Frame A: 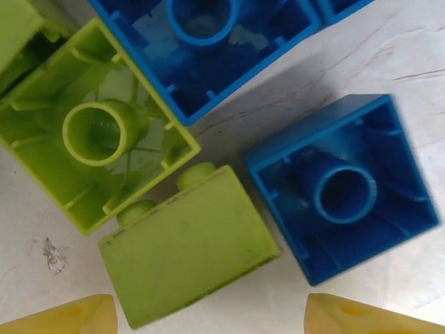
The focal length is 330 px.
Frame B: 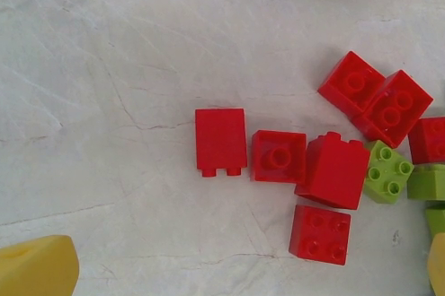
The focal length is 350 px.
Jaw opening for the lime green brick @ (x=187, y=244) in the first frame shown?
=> ~2.0 cm.
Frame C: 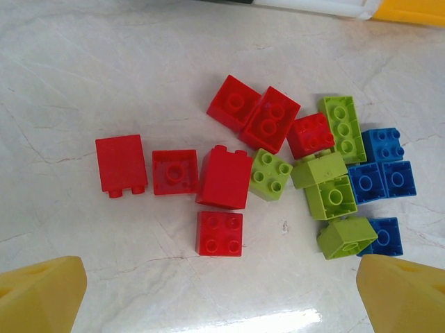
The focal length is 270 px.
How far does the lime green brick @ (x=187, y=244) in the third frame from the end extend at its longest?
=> ~3.3 cm.
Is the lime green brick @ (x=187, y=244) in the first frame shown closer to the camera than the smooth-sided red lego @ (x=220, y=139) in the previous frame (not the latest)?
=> Yes.
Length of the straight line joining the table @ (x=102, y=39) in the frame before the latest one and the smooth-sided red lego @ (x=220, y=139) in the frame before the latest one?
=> ~10.6 cm.
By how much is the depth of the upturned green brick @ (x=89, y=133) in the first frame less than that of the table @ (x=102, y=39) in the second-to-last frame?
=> 16.1 cm.
